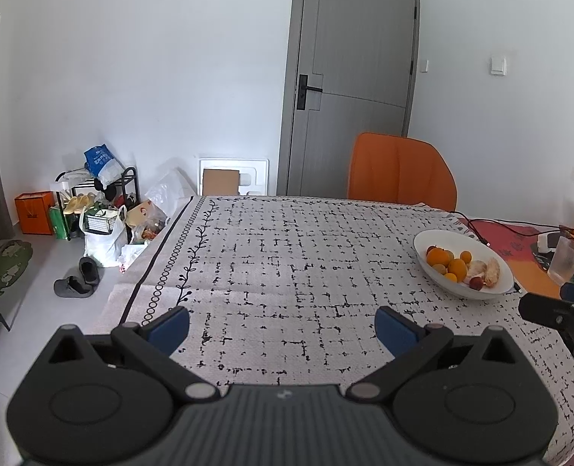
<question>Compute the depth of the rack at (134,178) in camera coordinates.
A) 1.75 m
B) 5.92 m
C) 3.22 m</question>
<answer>A) 1.75 m</answer>
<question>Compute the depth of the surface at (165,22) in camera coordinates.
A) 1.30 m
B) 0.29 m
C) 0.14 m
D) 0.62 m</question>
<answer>A) 1.30 m</answer>
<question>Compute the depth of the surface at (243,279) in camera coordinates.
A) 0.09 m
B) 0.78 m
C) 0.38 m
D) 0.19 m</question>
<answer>C) 0.38 m</answer>
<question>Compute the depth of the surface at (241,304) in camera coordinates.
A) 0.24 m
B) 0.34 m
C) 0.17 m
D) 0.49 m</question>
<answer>B) 0.34 m</answer>
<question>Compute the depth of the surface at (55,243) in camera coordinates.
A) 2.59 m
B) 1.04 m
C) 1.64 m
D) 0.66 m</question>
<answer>C) 1.64 m</answer>
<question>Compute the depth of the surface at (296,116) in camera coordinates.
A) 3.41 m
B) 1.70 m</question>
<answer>B) 1.70 m</answer>
